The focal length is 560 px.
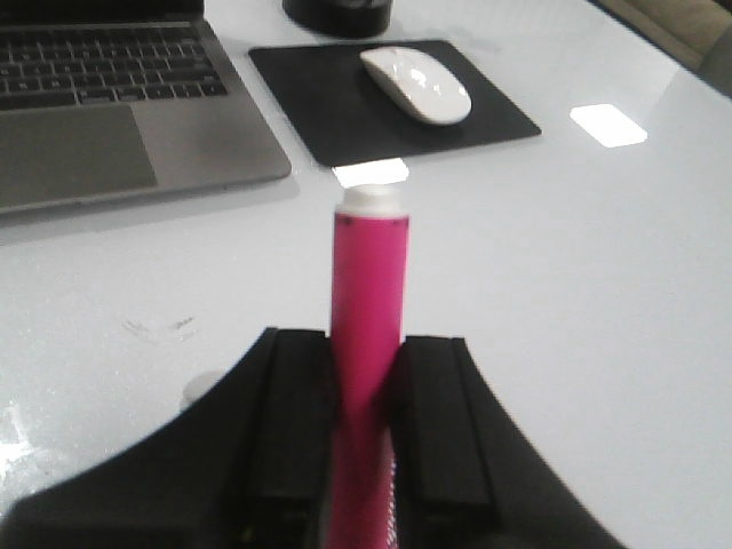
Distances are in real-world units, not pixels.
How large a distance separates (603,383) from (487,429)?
254 millimetres

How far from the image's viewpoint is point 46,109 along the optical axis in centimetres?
35.4

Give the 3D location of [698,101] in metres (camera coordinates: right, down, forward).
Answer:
(0.344, -0.153, 0.588)

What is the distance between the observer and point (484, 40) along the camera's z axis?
0.583m

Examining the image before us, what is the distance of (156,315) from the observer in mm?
280

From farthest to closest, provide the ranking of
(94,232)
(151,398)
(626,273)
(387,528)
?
1. (626,273)
2. (94,232)
3. (151,398)
4. (387,528)

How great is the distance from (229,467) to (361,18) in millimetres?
505

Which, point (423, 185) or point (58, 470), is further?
point (423, 185)

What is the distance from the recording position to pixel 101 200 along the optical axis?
314mm

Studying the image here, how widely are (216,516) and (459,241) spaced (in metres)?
0.310

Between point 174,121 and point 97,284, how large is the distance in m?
0.134

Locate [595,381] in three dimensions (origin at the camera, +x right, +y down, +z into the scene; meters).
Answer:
(0.125, 0.073, 0.309)

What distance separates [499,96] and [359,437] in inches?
17.58

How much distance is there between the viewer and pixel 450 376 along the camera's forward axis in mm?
100

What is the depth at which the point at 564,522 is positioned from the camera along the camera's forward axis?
6.8cm

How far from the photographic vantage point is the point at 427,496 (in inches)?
2.84

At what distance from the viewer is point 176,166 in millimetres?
344

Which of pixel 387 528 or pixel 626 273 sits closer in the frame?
pixel 387 528

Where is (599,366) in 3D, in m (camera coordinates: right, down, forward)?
(0.131, 0.066, 0.318)

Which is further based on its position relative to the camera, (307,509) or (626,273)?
(626,273)

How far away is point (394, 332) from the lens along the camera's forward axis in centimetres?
10.8

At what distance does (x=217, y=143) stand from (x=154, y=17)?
0.540 feet

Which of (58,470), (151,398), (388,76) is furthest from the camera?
(388,76)
